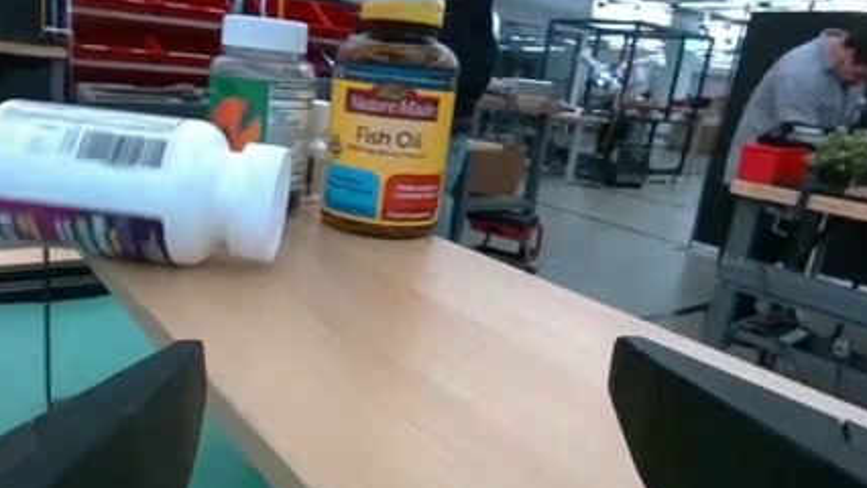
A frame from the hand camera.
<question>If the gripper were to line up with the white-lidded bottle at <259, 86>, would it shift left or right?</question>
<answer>left</answer>
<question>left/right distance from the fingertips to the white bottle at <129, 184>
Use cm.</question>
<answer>10.2 cm to the left</answer>
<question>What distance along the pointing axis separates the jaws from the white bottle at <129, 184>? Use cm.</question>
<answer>17.8 cm</answer>
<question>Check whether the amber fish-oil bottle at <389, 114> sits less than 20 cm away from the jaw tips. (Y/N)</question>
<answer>N</answer>
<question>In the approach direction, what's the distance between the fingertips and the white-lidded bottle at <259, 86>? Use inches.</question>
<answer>11.1 in</answer>
